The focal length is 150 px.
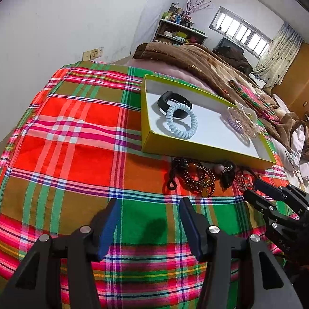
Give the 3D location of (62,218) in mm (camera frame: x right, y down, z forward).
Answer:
(-81, 55, 100)

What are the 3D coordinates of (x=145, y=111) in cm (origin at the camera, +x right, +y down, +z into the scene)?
(-1.1, -5.4, 17.8)

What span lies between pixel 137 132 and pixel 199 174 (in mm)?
96

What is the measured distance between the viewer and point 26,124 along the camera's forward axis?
0.435 feet

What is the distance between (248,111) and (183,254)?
1.034ft

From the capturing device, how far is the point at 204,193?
0.543 feet

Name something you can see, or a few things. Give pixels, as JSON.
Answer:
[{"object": "bracelet", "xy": [195, 176]}]

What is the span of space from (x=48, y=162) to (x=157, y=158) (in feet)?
0.405

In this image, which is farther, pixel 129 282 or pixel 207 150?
pixel 207 150

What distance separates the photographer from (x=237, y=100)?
0.548 metres

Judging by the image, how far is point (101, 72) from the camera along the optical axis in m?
0.250

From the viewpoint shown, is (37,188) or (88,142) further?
(88,142)

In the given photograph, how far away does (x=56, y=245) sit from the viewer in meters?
0.057

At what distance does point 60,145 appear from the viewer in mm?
136

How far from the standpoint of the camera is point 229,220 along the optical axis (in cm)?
15.4

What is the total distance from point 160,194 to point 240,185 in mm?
134

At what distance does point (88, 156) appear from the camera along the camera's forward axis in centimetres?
14.2

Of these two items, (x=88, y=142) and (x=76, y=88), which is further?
(x=76, y=88)
